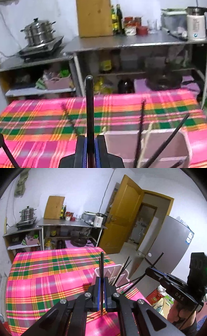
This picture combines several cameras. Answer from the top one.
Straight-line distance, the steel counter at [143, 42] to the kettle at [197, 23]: 0.43m.
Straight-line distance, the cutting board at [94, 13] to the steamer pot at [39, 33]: 0.51m.
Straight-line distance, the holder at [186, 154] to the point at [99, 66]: 1.44m.
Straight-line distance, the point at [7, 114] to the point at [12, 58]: 1.01m.
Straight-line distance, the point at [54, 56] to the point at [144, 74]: 0.79m.
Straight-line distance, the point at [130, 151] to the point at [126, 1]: 1.48m.
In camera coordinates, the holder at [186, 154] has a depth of 0.24m.
